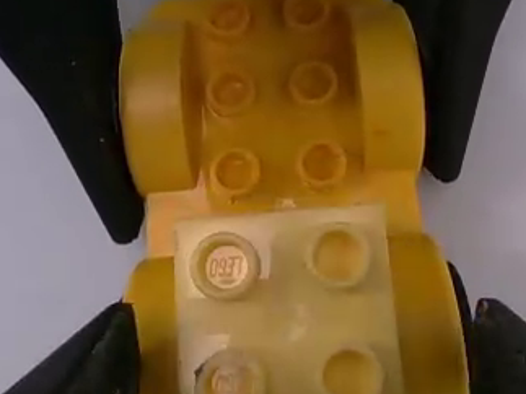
the pale-yellow studded plastic block at column 292, row 393 left/right from fingers (centimeters; positive means right)	-0.2
the pale-yellow studded plastic block at column 292, row 393 above/below tool axis (wrist cam) (centimeters; positive means up)	-0.3
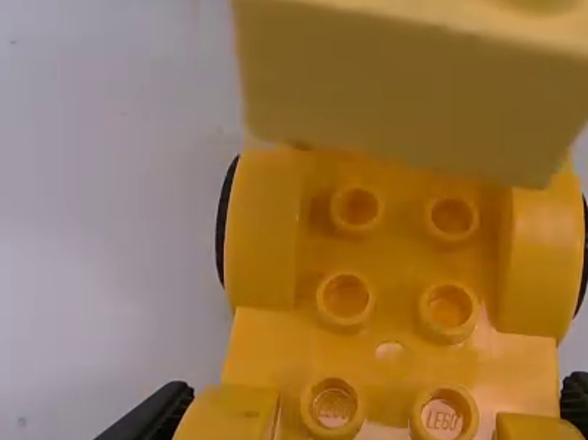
the yellow block at column 427, row 18 left/right from fingers (centimeters; positive means right)	0.4
the yellow block at column 427, row 18 above/below tool axis (wrist cam) (centimeters; positive means up)	6.6
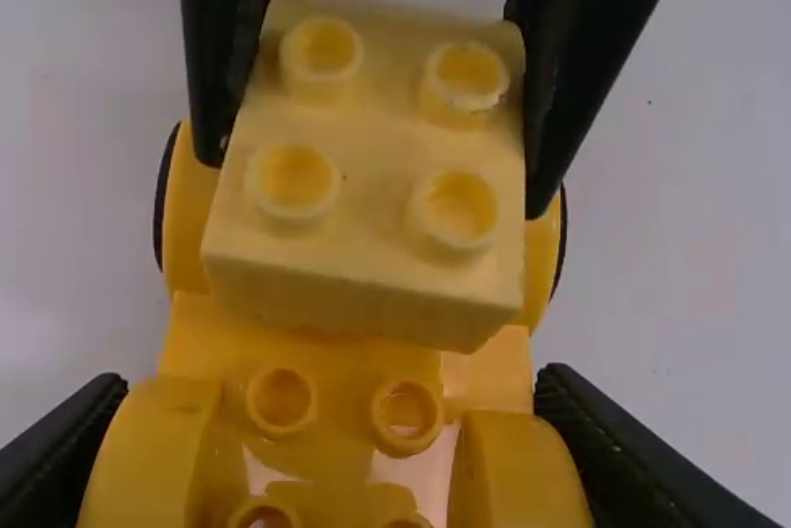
the yellow block at column 366, row 216 left/right from fingers (centimeters; count right as positive)	0.4
the yellow block at column 366, row 216 above/below tool axis (wrist cam) (centimeters; use signs: + is up)	3.6
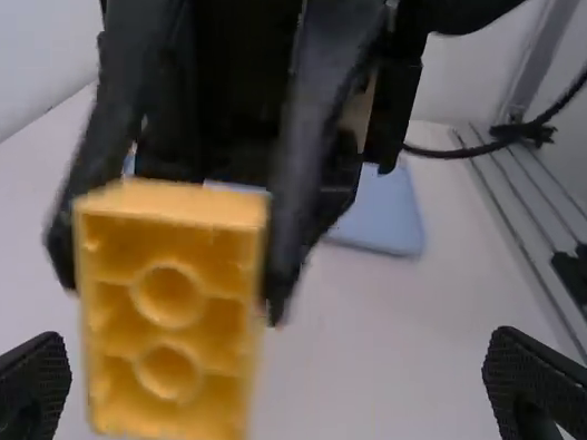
the small yellow block left/right from fingers (centimeters; count right as positive)	-1.8
the small yellow block above/below tool axis (wrist cam) (centimeters; count up as positive)	3.2
